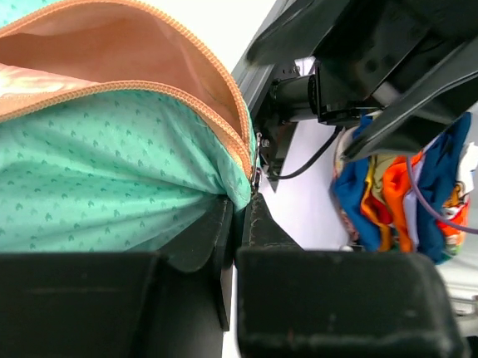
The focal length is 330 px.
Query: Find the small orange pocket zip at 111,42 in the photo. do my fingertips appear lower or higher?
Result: In the photo, the fingertips appear lower than the small orange pocket zip at 111,42.
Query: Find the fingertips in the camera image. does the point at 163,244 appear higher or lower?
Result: In the camera image, the point at 163,244 appears lower than the fingertips.
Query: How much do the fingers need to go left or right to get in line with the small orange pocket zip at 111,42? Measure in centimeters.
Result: 5.2 centimeters left, approximately.
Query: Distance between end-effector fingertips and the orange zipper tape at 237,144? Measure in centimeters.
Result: 3.5 centimeters, roughly.
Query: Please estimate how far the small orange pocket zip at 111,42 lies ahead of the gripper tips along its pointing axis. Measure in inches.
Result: 1.5 inches ahead.
